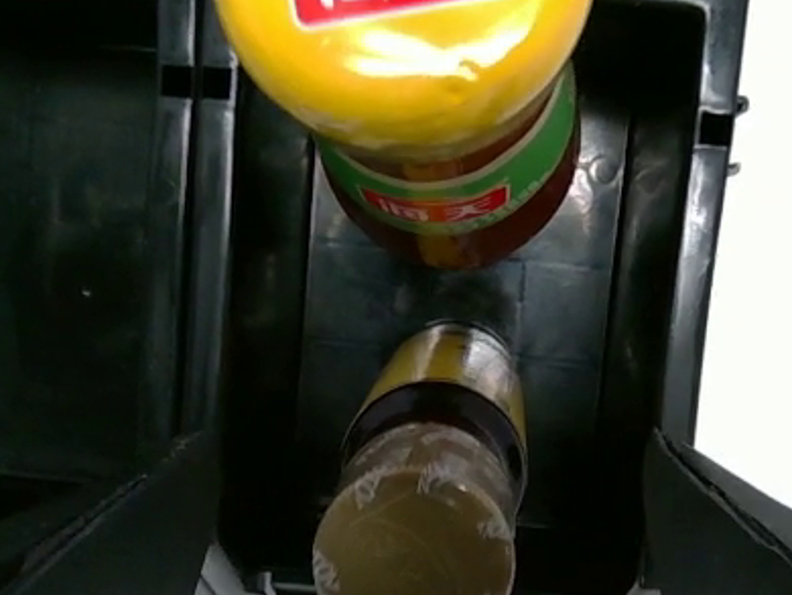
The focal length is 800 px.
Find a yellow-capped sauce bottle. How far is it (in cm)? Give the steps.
Pixel: (403, 1)
Opposite edges: (244, 65), (569, 65)
Span in pixels = 569 - 244 = 325 px
True span ≈ 2.8 cm
Depth = focal length · true span / span in pixels = 800 · 2.8 / 325 = 6.9 cm
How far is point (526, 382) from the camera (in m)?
0.259
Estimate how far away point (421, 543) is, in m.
0.108
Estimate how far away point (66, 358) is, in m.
0.261
